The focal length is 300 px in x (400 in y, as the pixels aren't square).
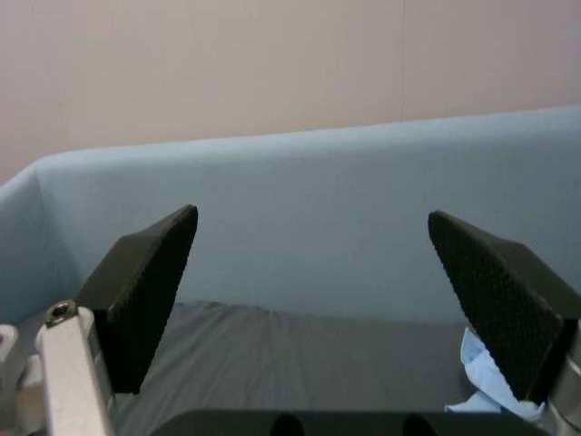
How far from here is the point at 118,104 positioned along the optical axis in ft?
2.11

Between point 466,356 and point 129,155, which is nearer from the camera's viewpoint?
point 466,356

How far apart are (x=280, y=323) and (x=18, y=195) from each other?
56.1 centimetres

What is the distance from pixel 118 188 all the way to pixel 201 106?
0.20 metres

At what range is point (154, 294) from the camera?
0.298ft

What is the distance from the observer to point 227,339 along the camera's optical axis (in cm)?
48.4

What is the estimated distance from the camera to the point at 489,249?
0.09 metres

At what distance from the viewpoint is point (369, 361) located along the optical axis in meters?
0.42

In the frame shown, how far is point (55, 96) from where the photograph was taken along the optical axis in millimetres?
677

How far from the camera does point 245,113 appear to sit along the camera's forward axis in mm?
572

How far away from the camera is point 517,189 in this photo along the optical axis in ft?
1.24

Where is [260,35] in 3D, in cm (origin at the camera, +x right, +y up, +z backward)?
(-4.9, 25.1, -53.4)

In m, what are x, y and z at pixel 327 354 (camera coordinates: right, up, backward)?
(0.059, -0.151, -0.439)

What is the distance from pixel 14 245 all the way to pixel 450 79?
0.84 metres

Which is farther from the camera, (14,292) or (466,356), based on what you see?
(14,292)

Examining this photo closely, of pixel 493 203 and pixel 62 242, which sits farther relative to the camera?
pixel 62 242

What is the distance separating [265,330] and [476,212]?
34.0cm

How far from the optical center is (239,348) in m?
0.47

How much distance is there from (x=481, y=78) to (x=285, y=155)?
324mm

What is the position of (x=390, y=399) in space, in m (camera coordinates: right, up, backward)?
(0.132, -0.173, -0.376)

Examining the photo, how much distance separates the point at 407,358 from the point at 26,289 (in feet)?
2.42
